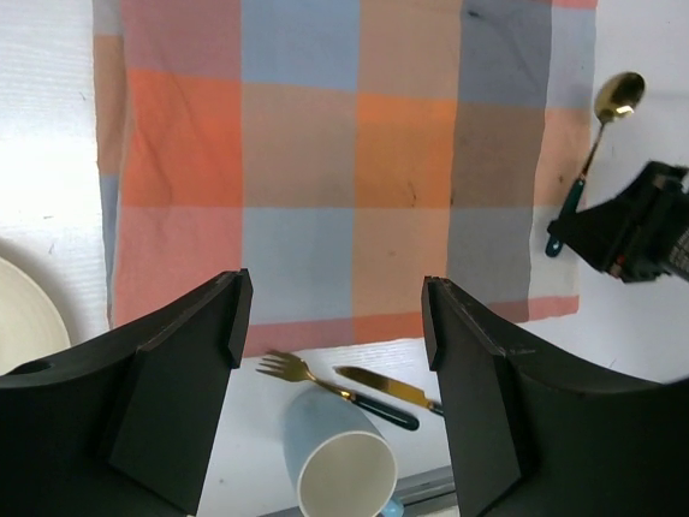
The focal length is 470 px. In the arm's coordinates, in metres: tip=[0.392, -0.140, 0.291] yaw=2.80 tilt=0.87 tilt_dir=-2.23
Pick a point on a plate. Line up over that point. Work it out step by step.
Plate: at (17, 327)
Going straight down, the gripper lands at: (235, 229)
Gap right in the picture ≈ -0.166 m
Gap up in the picture ≈ -0.075 m
Picture right, in the arm's axes = (cos(yaw), sin(yaw)) = (cos(2.80), sin(2.80)) = (-0.942, 0.335)
Picture up, in the arm's axes = (-sin(yaw), cos(yaw)) = (-0.335, -0.942)
Move = gap right · picture right + gap up · picture up = -0.166 · (-0.942, 0.335) + (-0.075) · (-0.335, -0.942) = (0.181, 0.015) m
Target = tip + move = (0.392, -0.140) + (0.181, 0.015) = (0.573, -0.125) m
Length of the move = √(0.181² + 0.015²) = 0.182 m
Lined up already (within 0.02 m)? 0.182 ≥ 0.02, so no
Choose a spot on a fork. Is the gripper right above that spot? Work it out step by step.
Fork: at (281, 366)
Going straight down, the gripper lands at: (235, 229)
Gap right in the picture ≈ 0.041 m
Gap up in the picture ≈ -0.128 m
Picture right, in the arm's axes = (cos(yaw), sin(yaw)) = (cos(2.80), sin(2.80)) = (-0.942, 0.335)
Picture up, in the arm's axes = (-sin(yaw), cos(yaw)) = (-0.335, -0.942)
Move = gap right · picture right + gap up · picture up = 0.041 · (-0.942, 0.335) + (-0.128) · (-0.335, -0.942) = (0.004, 0.134) m
Target = tip + move = (0.392, -0.140) + (0.004, 0.134) = (0.396, -0.006) m
Length of the move = √(0.004² + 0.134²) = 0.134 m
Lined up (within 0.02 m)? 0.134 ≥ 0.02, so no
